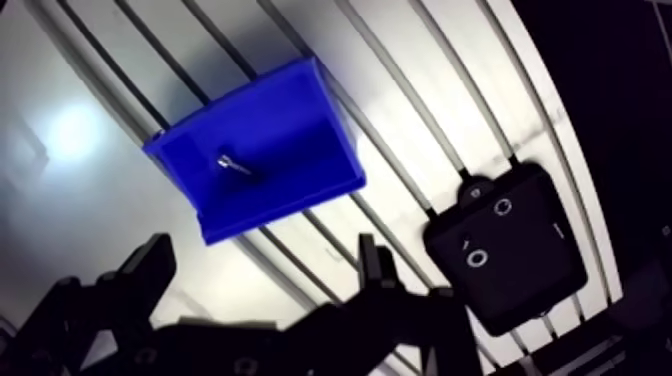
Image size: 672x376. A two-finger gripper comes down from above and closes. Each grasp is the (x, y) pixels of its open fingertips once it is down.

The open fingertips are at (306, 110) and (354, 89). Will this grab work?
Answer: Yes

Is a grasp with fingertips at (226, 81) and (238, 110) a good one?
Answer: Yes

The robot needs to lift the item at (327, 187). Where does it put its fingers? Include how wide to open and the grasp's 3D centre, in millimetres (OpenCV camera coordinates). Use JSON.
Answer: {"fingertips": [[267, 169], [303, 218]], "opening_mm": 55, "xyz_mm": [-39, -3, 326]}

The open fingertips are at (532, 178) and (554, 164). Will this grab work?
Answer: No

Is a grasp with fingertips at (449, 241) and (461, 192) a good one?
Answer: No

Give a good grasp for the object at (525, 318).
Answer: [[556, 232], [576, 219]]

